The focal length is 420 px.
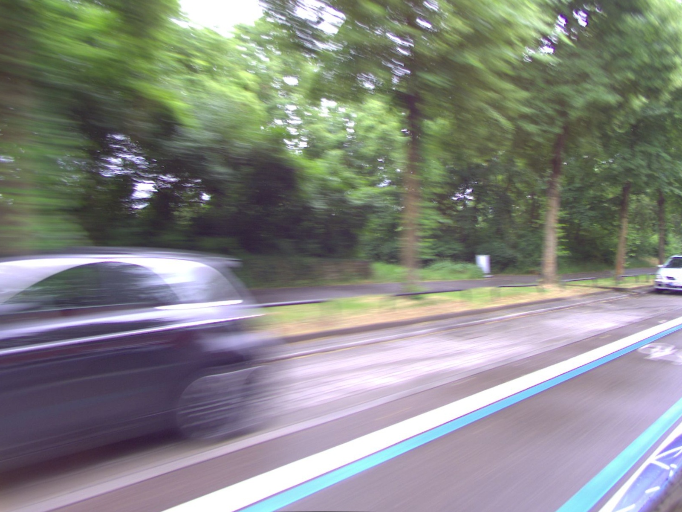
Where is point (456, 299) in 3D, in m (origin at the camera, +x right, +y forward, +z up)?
(2.87, 10.65, -1.03)

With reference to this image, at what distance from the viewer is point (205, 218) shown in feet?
48.4

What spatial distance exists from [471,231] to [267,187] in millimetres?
19778

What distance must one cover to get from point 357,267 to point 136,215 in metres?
7.92

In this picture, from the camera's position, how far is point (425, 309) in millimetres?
9272

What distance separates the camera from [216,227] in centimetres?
1340

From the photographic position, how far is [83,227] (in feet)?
33.2

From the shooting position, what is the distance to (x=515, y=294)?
1254cm

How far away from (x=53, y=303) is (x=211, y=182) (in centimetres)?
1034

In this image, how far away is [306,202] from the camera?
47.8ft

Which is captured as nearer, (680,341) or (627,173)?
(680,341)

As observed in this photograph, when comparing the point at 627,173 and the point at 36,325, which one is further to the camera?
the point at 627,173

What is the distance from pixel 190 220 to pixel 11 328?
964cm

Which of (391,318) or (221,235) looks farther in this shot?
(221,235)

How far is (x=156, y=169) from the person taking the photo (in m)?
12.4

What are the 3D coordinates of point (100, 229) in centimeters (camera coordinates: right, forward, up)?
(-681, 1169, 73)

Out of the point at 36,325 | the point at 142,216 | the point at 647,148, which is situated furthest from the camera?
the point at 647,148

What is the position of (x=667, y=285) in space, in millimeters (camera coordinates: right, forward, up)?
(12984, 17420, -1112)

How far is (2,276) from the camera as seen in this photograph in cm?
252

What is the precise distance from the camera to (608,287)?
724 inches

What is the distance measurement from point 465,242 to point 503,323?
21.5 meters

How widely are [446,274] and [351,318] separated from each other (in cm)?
1196

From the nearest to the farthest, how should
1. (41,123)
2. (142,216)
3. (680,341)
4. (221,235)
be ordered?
(41,123) → (680,341) → (142,216) → (221,235)
